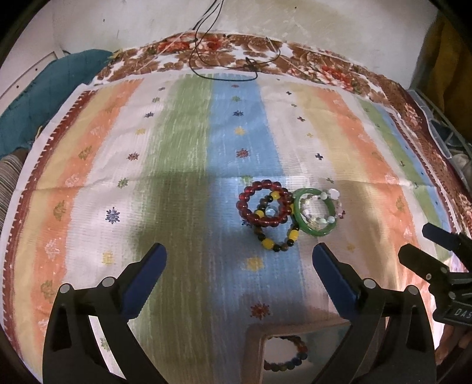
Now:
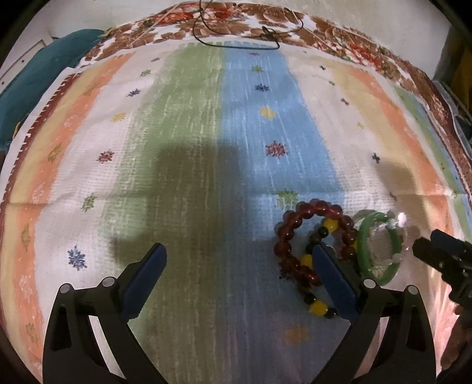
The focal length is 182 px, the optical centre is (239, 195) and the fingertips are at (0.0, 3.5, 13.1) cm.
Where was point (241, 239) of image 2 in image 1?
[218, 202]
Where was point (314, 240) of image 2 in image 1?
[263, 203]
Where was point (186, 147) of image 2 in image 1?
[187, 153]
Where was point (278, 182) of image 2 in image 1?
[242, 171]
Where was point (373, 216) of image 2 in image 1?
[308, 191]
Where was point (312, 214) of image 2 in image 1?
[262, 187]
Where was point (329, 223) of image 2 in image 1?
[274, 194]
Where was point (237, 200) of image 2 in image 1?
[217, 180]
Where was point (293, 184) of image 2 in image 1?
[251, 172]
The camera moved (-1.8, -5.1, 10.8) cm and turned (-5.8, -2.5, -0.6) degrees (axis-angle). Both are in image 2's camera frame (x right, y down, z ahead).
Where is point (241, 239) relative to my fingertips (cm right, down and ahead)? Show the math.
Same point in image 1: (218, 202)
Lens distortion: small
Corrected for the turn = (218, 202) rotated by (5.8, 2.5, 0.6) degrees = (226, 183)
Disparity in y = 183 − 239 = -56 px
Pixels from centre = 183 − 195 = -12 px
Depth = (focal length × move down − pixels from centre × move ahead) / disparity = (182 × (-5.1) − (-12) × 10.8) / (-56) = (-928.2 − (-129.6)) / (-56) = -798.6 / (-56) = 14.3 cm
Right of the camera ≈ 0.2 cm
Down from the camera ≈ 3.6 cm
From the fingertips = (right, down, depth) − fingertips = (0.2, 3.6, 14.3) − (0.0, 3.5, 13.1) = (0.2, 0.1, 1.2) cm
Would closing now pinch that exact spot? maybe
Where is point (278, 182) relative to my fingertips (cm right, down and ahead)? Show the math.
Same point in image 1: (242, 171)
Lens distortion: small
Corrected for the turn = (242, 171) rotated by (5.8, 2.5, 0.6) degrees = (250, 152)
Disparity in y = 152 − 182 = -30 px
Pixels from centre = 152 − 195 = -43 px
Depth = (focal length × move down − pixels from centre × move ahead) / disparity = (182 × (-5.1) − (-43) × 10.8) / (-30) = (-928.2 − (-464.4)) / (-30) = -463.8 / (-30) = 15.5 cm
Right of the camera ≈ 3.5 cm
Down from the camera ≈ -1.1 cm
From the fingertips = (right, down, depth) − fingertips = (3.5, -1.1, 15.5) − (0.0, 3.5, 13.1) = (3.5, -4.6, 2.4) cm
Would closing now pinch that exact spot? no
